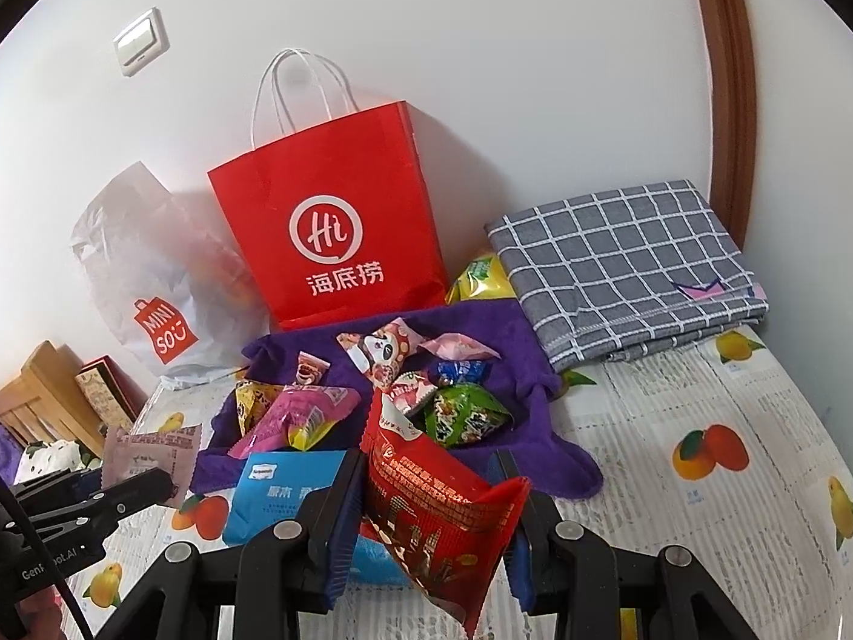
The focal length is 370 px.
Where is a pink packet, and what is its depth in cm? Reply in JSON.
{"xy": [452, 344], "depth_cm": 38.3}
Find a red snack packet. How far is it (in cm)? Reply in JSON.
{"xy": [446, 525], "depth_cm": 8.4}
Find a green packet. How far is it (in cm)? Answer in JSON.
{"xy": [466, 413], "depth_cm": 29.5}
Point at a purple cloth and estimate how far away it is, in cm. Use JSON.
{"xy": [523, 380], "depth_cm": 32.8}
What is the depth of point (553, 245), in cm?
42.7
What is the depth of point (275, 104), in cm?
36.1
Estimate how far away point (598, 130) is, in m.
0.39
